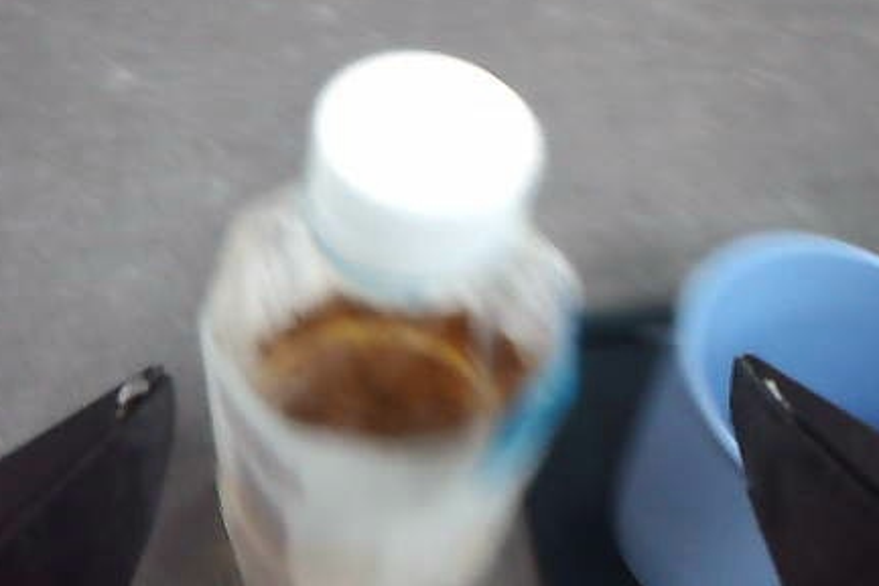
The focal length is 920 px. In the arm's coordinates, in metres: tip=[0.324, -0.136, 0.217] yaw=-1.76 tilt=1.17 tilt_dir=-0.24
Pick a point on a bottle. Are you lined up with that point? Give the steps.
Bottle: pixel (402, 351)
Spot straight below the gripper: (447, 463)
Offset right in the image ≈ -0.008 m
Offset up in the image ≈ 0.010 m
Image right, in the arm's axes = (cos(yaw), sin(yaw)) = (cos(-1.76), sin(-1.76)) = (-0.188, -0.982)
Image up, in the arm's axes = (-sin(yaw), cos(yaw)) = (0.982, -0.188)
Move = offset right · image right + offset up · image up = -0.008 · (-0.188, -0.982) + 0.010 · (0.982, -0.188) = (0.011, 0.006) m
Target = tip + move = (0.324, -0.136) + (0.011, 0.006) = (0.335, -0.130) m
Distance to move = √(0.011² + 0.006²) = 0.013 m
Lined up (within 0.02 m)? 0.013 < 0.02, so yes
